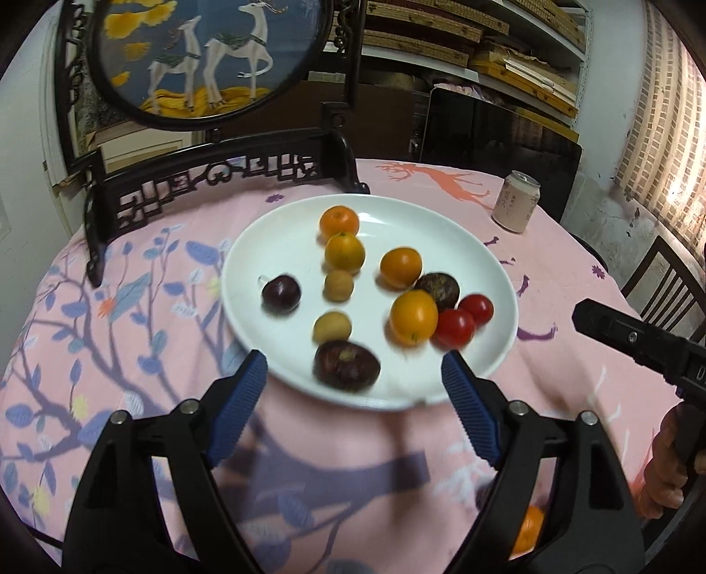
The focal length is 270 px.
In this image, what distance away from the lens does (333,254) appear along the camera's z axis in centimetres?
23.2

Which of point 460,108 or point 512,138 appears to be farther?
point 512,138

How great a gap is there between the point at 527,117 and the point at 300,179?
121.6 cm

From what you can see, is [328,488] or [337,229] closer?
[328,488]

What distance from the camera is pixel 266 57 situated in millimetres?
236

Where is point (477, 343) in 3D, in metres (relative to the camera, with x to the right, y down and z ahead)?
(0.100, 0.051, 0.198)

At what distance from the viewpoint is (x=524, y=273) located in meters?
0.30

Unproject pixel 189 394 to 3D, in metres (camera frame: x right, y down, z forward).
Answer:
(-0.113, 0.079, 0.151)

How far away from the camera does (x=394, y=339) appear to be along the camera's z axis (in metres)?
0.20

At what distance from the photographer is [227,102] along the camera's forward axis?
0.25m

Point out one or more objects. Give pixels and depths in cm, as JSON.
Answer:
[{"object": "white plate", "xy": [274, 247], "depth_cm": 25.7}]

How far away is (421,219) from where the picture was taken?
310 millimetres

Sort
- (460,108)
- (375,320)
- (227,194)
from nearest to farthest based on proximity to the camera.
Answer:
(375,320)
(227,194)
(460,108)

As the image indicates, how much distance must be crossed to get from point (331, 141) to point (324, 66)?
80.1 centimetres

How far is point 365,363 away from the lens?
0.510ft

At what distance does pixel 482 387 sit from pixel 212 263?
25.4 cm

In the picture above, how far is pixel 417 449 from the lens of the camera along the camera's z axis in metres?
0.15

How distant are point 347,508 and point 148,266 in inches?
11.22
